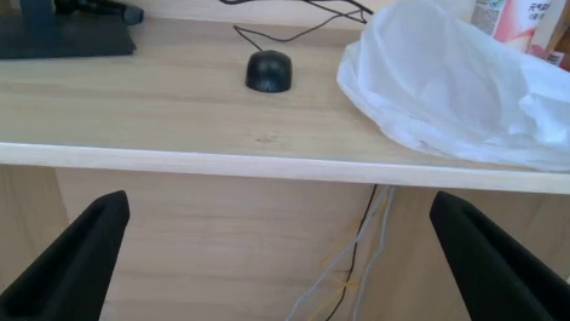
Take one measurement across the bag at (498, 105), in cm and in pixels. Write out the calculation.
Physical size ≈ 8.5 cm
Edges: (471, 160), (525, 54)
Apparent size = √((525 - 471)² + (160 - 54)²) = 119 px
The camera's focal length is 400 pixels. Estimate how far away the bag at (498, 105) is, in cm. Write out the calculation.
Depth = focal length × physical size / apparent size = 400 × 8.5 / 119 = 28.6 cm
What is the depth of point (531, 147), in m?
0.276
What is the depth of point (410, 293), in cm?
73.9
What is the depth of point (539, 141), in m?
0.261
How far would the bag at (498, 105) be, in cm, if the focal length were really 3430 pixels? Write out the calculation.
Depth = focal length × physical size / apparent size = 3430 × 8.5 / 119 = 245.0 cm
